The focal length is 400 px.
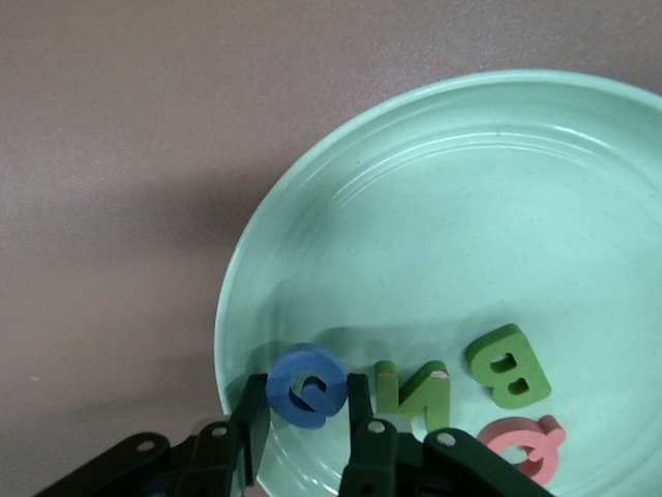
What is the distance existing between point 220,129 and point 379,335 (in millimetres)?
102

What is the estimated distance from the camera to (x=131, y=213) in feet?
0.531

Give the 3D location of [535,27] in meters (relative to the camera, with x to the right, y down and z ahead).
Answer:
(0.069, -0.076, 0.135)

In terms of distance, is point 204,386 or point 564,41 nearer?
point 564,41

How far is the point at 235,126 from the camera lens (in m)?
0.151

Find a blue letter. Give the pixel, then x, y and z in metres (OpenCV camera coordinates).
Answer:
[307, 387], at (-0.009, 0.049, 0.142)

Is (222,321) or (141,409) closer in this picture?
(222,321)

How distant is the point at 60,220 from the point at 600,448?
0.244 m

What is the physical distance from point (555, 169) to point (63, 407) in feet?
0.771

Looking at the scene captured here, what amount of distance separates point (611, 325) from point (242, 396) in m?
0.142

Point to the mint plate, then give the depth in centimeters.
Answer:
[434, 206], 14.8 centimeters

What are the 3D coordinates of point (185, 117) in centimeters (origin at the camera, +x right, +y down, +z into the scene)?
(-5.6, -5.0, 15.1)

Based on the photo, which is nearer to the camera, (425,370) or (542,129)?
(542,129)

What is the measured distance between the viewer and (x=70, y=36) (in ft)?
0.484

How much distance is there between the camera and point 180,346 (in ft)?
0.572

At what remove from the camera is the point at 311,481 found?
16.7cm

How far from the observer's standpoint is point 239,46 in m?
0.144

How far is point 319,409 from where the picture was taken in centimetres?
14.3

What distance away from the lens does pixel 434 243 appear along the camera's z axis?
0.152 m
